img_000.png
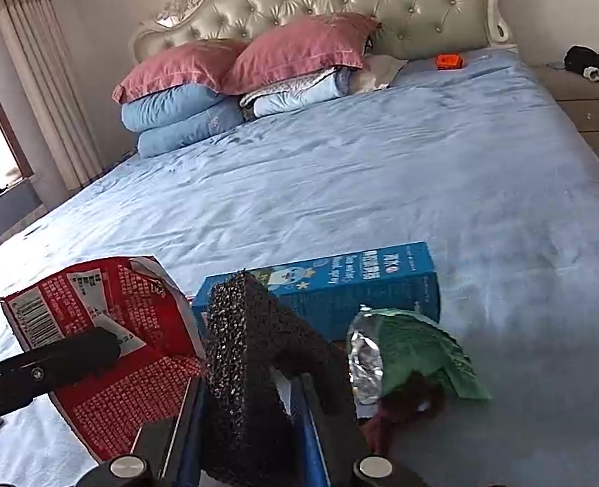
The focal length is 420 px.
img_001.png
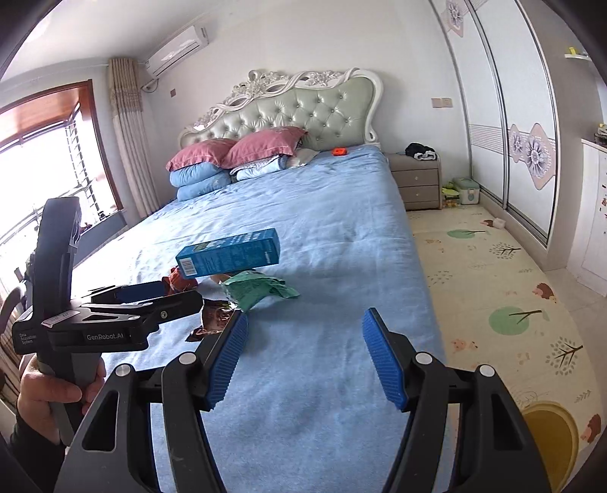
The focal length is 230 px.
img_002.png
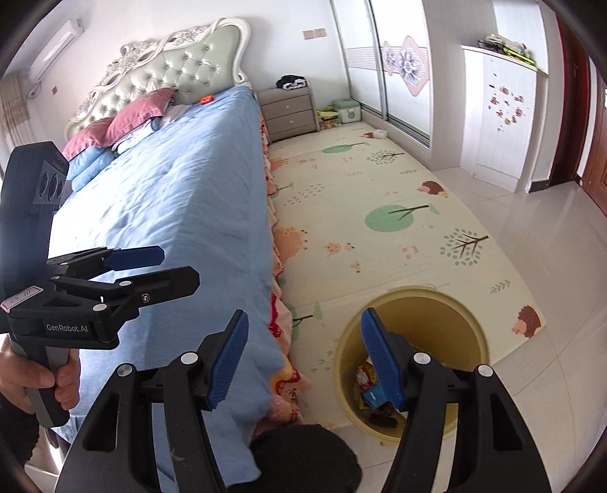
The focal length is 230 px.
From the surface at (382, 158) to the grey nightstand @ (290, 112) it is 84 cm.
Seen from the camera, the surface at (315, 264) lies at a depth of 83 cm.
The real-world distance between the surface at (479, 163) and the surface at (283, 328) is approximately 126 cm.
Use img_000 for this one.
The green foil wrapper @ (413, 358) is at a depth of 24 cm.
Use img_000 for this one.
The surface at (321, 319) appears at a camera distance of 29 cm.
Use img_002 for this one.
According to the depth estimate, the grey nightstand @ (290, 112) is 155 cm from the camera.
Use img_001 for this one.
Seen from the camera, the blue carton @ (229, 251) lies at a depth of 35 cm.
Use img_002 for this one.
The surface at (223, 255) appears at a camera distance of 33 cm.
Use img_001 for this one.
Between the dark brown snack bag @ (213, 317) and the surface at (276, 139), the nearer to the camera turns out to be the dark brown snack bag @ (213, 317).
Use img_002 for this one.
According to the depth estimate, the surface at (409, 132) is 118 cm from the camera.
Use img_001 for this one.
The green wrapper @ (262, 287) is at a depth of 32 cm.
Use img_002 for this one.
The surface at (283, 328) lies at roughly 55 cm from the camera.
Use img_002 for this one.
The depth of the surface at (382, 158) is 123 cm.
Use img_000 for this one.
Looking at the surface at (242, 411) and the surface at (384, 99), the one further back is the surface at (384, 99).
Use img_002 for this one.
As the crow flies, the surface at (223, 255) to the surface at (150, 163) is 48 cm.
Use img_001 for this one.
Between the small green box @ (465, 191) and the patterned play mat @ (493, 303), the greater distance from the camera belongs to the small green box.
